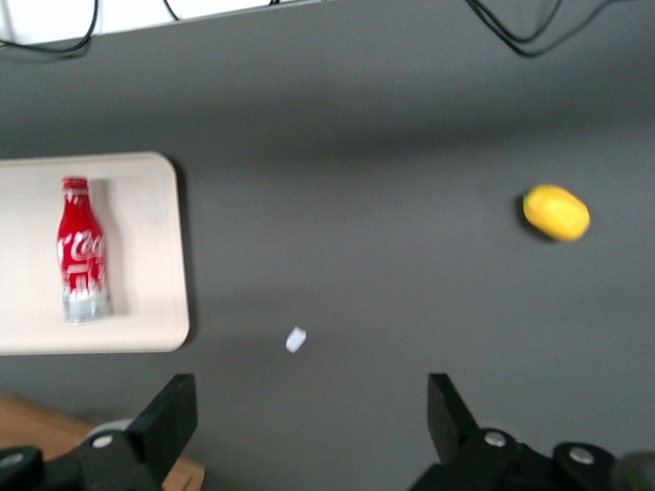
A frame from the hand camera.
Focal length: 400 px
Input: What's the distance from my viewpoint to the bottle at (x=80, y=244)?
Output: I'd say 0.511 meters.
